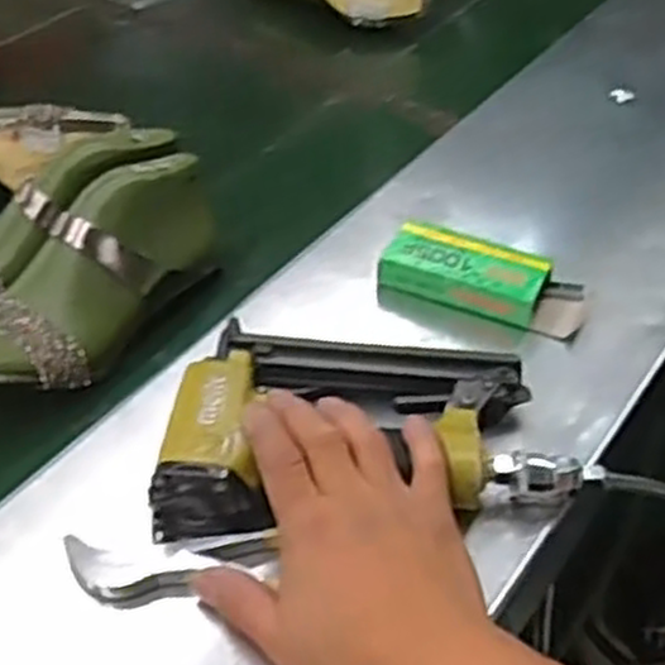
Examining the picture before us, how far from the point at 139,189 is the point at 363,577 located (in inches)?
13.24

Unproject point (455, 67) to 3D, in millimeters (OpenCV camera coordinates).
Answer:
(269, -578, 2095)

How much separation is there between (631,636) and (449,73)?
1315 mm

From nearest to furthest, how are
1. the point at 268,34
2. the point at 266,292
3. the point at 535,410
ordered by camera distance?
the point at 535,410 → the point at 266,292 → the point at 268,34

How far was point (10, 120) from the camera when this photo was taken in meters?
0.747

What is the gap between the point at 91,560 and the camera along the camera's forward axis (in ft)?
1.632

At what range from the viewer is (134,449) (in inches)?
21.90

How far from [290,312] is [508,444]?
0.169 meters

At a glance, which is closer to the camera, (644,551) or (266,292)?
(266,292)

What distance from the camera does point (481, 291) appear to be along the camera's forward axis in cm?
62.2

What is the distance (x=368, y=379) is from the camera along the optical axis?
0.566m

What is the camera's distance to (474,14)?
79.54 inches

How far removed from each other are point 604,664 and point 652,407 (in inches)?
16.76

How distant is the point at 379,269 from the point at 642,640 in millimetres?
737

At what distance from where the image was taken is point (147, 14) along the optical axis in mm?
1093

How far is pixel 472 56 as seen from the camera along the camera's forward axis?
6.846 ft

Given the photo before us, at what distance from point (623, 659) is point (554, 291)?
71.5cm

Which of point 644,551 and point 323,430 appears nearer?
point 323,430

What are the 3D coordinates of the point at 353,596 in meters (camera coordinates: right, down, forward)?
(0.009, 0.115, 0.426)

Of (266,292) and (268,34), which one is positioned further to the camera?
(268,34)

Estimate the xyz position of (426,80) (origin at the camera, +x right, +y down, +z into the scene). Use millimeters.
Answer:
(208, -557, 2118)

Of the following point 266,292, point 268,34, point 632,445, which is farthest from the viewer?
point 268,34

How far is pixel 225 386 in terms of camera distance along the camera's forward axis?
53.5 cm
